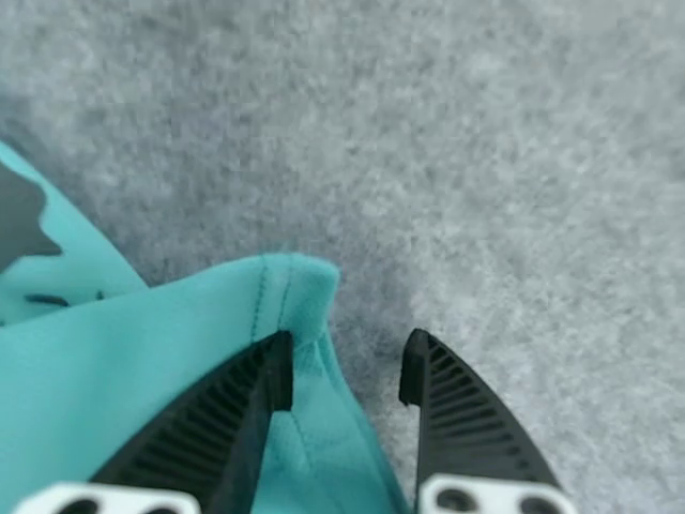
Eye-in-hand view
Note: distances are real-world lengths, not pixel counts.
Straight-line distance, the spot at pixel (275,205) to the spot at pixel (390,381): 5.6 centimeters.
Straight-line distance, the spot at pixel (283,239) to the spot at pixel (359,232): 2.1 centimeters.
Straight-line distance, the spot at pixel (621,399) to the spot at pixel (499,208): 6.5 centimeters.
From the viewpoint of this photo, the spot at pixel (390,381) is 12.9 centimeters away.
Depth comparison of the spot at pixel (489,432) and the spot at pixel (499,208): the farther is the spot at pixel (499,208).
The distance between the camera and the spot at pixel (275,205) comes out to 13.2 centimeters.
